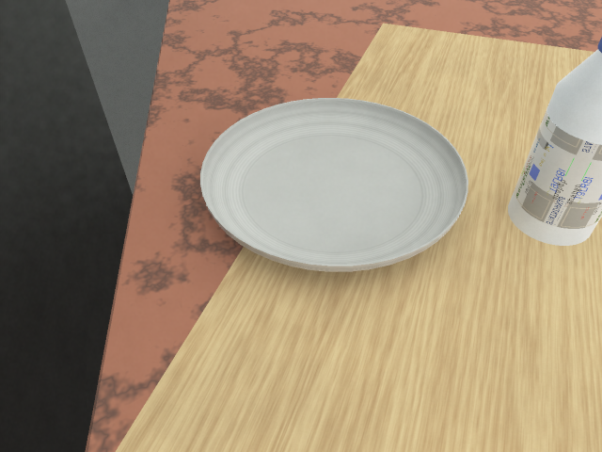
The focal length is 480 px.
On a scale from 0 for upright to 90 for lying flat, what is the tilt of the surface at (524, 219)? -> 0°.
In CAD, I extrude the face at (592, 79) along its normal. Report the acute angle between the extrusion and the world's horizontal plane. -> 28°.
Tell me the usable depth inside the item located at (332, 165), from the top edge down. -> 18 millimeters.
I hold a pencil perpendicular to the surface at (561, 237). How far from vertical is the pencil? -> 90°.
